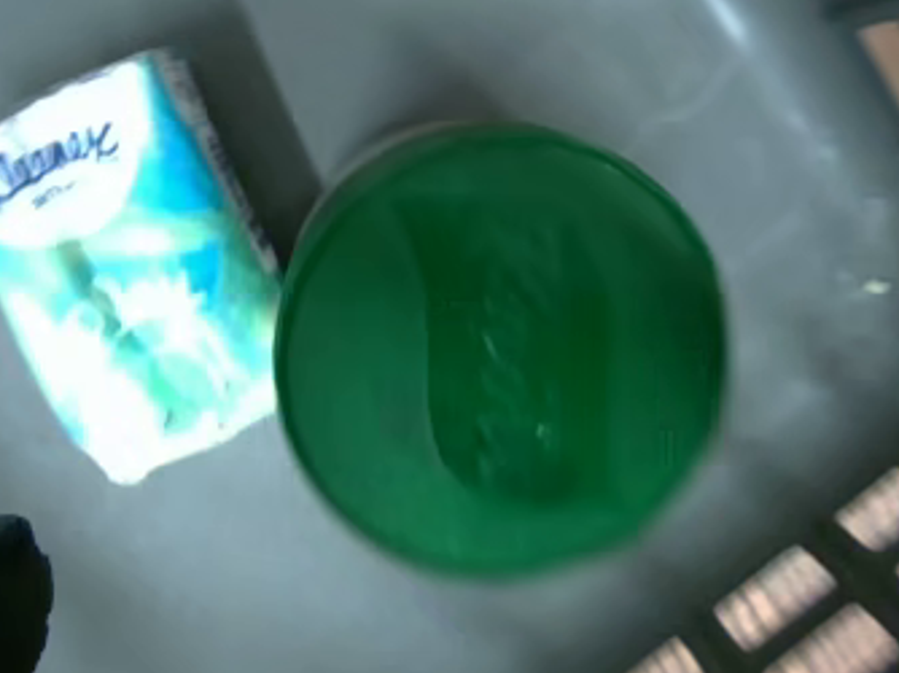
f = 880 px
Which side edge, left or right, would the teal packet at pixel (84, 197) leave the frame through if it took the shortest horizontal path out?
left
If pixels are streamed from the bottom row upward, does the teal packet at pixel (84, 197) arrive before the green-lidded jar?
no
Which direction, right or left from the camera's perspective, does the green-lidded jar travel if someone pushes it directly toward the teal packet at pixel (84, 197)?
left
